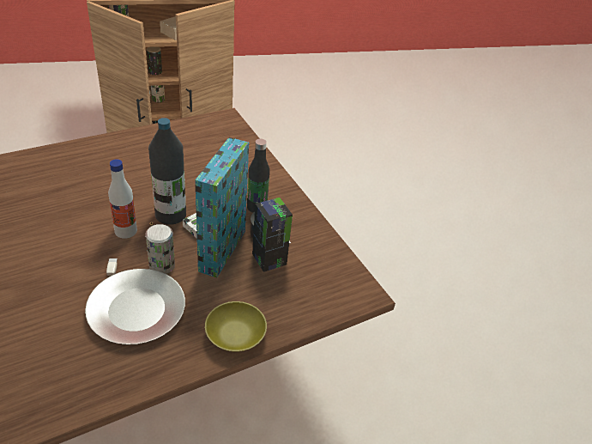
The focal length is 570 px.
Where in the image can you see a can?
(160, 248)

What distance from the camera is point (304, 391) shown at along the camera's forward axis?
2.003 metres

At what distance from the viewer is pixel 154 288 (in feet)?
4.680

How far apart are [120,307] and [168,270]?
155mm

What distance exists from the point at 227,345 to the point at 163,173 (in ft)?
1.578

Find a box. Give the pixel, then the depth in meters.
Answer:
(221, 205), 1.348 meters

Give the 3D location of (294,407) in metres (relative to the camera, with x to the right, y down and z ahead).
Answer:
(-0.005, 0.632, 1.953)

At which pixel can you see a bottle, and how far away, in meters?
(167, 174), 1.493 meters

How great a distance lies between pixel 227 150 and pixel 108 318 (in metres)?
0.486

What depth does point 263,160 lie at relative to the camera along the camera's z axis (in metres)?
1.573

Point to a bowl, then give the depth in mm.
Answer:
[235, 326], 1365 mm

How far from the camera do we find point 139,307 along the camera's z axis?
1380mm

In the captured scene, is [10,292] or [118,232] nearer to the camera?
[10,292]

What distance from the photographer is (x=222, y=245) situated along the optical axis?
144.4 centimetres

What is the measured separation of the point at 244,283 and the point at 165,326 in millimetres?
239

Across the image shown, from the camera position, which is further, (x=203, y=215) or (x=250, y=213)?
(x=250, y=213)

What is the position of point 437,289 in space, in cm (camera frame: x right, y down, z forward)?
(59.7, 28.5, 241.9)

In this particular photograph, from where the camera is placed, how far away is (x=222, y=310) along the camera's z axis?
137.4 cm

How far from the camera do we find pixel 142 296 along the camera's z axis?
4.613ft

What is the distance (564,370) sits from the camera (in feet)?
7.125
